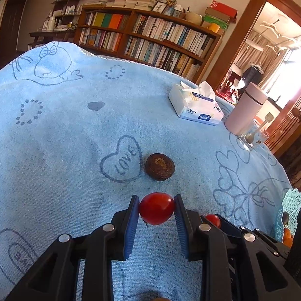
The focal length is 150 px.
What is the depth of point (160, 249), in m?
0.146
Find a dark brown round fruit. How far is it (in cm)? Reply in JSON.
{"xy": [159, 167], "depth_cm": 19.1}
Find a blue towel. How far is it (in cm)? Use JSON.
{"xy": [60, 136], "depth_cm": 17.9}
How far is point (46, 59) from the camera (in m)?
0.200
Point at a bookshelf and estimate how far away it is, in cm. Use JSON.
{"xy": [148, 36], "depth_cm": 101.1}
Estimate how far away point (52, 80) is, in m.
0.228
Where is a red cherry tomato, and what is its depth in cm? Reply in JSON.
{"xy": [156, 208], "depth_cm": 11.4}
